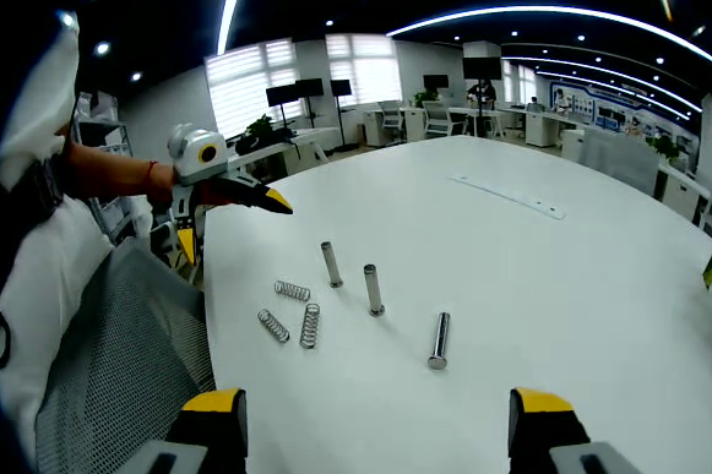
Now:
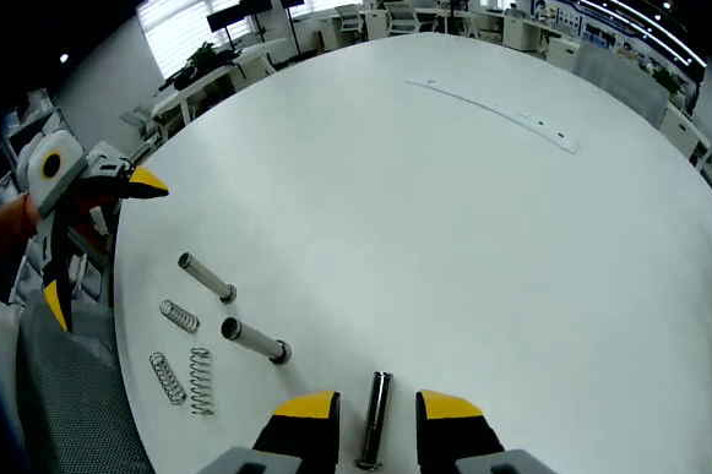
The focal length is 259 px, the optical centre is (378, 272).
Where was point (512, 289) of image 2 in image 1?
[515, 283]
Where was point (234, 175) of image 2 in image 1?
[329, 223]
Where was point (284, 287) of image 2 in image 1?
[379, 279]
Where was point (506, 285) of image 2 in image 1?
[511, 282]
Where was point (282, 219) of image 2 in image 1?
[373, 249]
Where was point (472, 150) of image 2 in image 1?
[490, 220]
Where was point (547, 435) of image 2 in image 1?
[550, 355]
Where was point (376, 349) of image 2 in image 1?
[439, 307]
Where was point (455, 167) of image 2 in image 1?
[479, 229]
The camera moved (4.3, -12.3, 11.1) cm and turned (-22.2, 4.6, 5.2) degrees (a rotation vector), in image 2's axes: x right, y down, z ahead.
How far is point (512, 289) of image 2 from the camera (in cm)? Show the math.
In image 1: (515, 283)
Lens distortion: too large to triangulate
Estimated depth: about 16.7 cm
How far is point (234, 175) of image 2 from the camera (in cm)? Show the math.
In image 1: (329, 223)
Lens distortion: too large to triangulate
Estimated depth: about 27.9 cm
